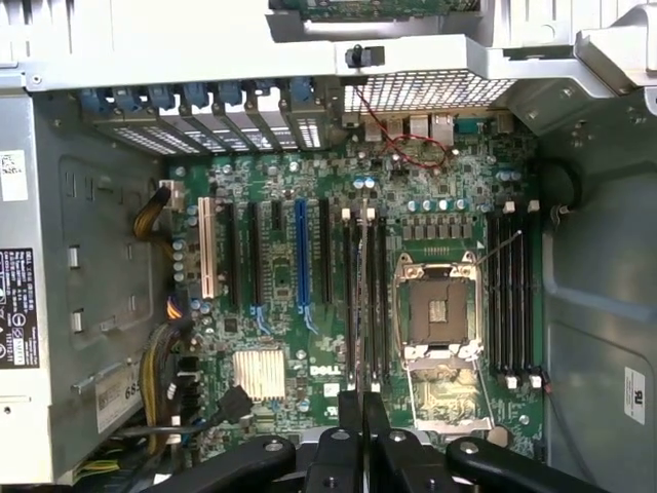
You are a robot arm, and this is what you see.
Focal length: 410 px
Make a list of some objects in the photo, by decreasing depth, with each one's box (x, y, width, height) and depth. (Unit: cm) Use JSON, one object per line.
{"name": "green computer motherboard", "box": [170, 117, 373, 341], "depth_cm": 34.9}
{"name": "black cable connector", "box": [116, 386, 137, 52], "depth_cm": 31.4}
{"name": "yellow black cable bundle", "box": [133, 186, 39, 72], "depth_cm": 29.0}
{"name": "yellow black cable bundle", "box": [140, 318, 53, 137], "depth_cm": 28.2}

